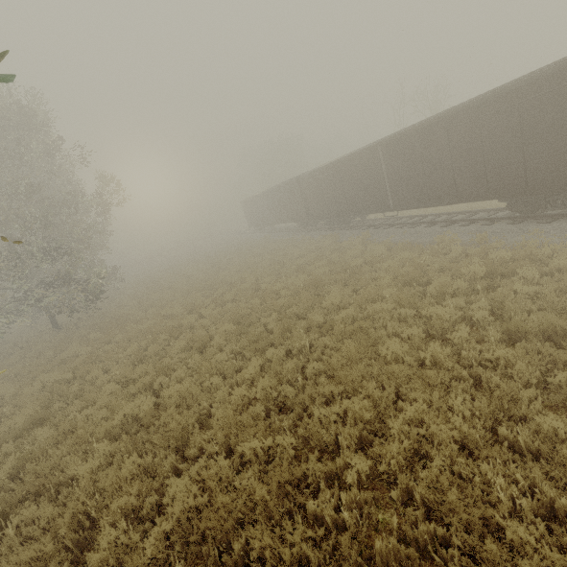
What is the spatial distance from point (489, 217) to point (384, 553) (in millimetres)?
13632

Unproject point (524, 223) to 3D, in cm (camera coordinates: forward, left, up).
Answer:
(1186, -912, 231)

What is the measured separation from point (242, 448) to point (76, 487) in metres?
3.40

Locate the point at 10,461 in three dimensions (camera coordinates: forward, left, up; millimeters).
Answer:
(6918, 6241, -4062)

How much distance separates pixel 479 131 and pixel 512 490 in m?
12.0

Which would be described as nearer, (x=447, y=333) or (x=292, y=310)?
(x=447, y=333)

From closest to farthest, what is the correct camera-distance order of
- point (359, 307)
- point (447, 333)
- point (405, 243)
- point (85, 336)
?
point (447, 333)
point (359, 307)
point (405, 243)
point (85, 336)

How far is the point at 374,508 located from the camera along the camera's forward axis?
4.26 m

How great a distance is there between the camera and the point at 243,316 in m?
12.3

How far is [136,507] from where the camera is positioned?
16.8 ft

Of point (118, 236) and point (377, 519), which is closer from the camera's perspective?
point (377, 519)

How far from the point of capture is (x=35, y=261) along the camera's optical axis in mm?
15551

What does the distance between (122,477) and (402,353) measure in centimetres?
602

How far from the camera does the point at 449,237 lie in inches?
533

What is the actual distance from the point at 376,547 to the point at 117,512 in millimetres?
3815

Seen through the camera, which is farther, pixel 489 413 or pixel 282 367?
pixel 282 367

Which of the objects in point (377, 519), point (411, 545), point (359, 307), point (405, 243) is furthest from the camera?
point (405, 243)

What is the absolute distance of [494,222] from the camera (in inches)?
511

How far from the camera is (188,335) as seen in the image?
11.4m

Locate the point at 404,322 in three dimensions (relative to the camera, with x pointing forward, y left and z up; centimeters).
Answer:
(836, -323, -105)

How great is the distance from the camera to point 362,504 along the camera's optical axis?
14.0 feet

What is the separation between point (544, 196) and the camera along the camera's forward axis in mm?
10856

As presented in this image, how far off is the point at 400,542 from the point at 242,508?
2007 millimetres
